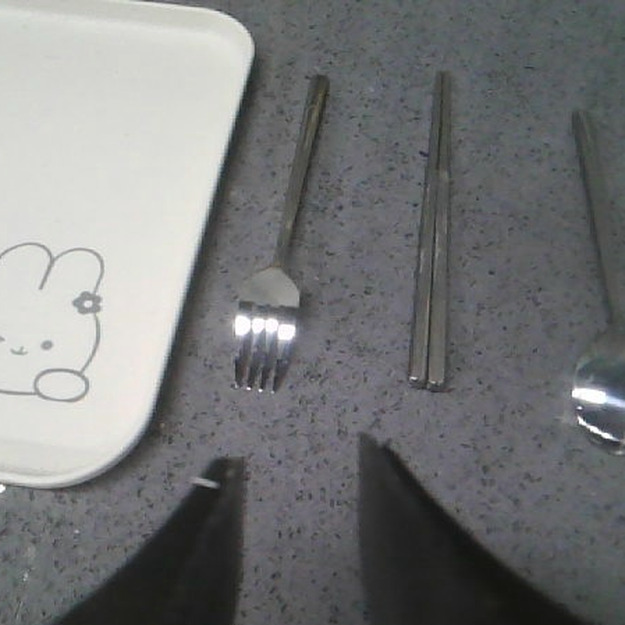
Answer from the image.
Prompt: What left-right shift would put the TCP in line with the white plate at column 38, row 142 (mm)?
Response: Left 127 mm.

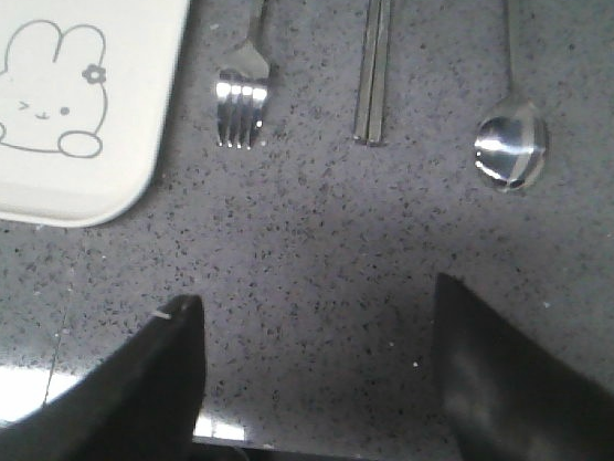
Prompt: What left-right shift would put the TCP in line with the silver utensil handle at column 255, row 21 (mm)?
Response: Left 34 mm.

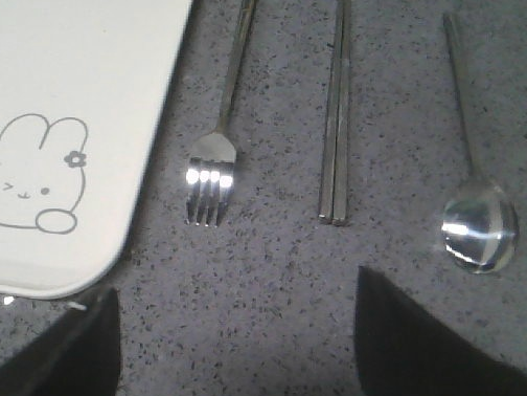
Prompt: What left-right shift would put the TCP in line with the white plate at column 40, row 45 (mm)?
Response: Left 125 mm.

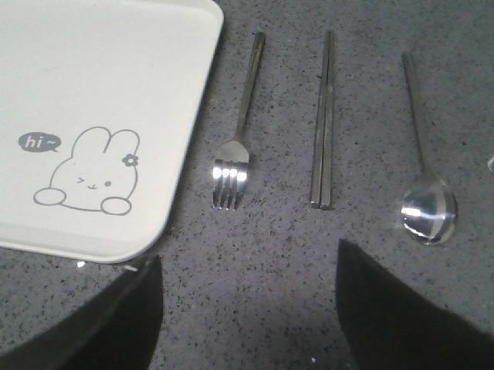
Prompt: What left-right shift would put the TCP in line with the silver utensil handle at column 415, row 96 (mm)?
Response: Right 137 mm.

